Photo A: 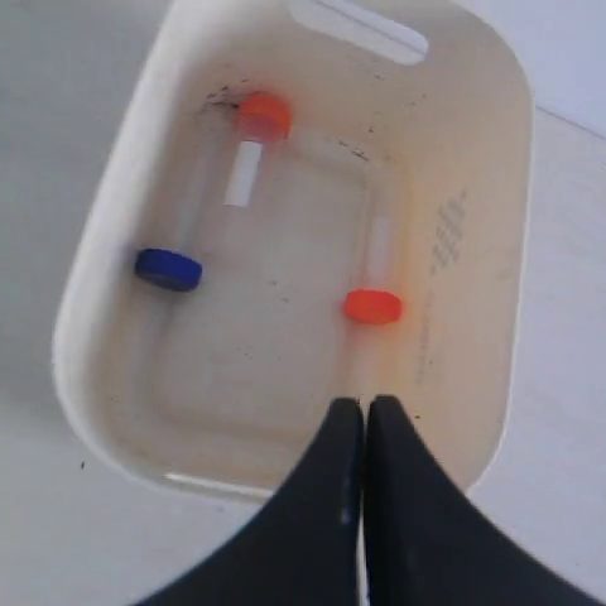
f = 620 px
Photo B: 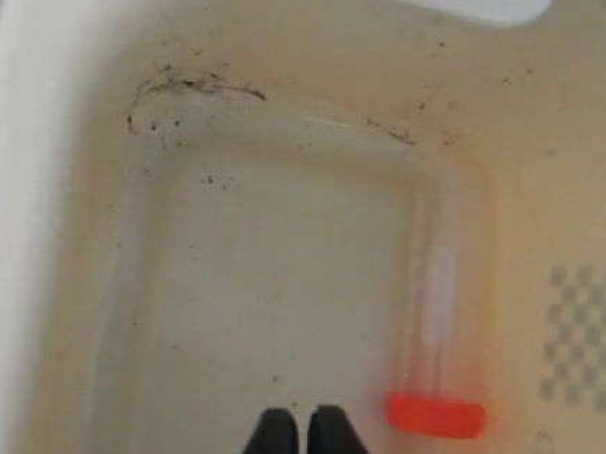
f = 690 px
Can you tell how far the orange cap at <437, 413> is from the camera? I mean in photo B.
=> 25.4 centimeters.
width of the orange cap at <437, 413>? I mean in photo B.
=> 1.5 centimeters.
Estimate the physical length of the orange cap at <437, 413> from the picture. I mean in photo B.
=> 3.8 centimeters.
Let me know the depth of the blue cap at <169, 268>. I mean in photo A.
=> 33.9 centimeters.
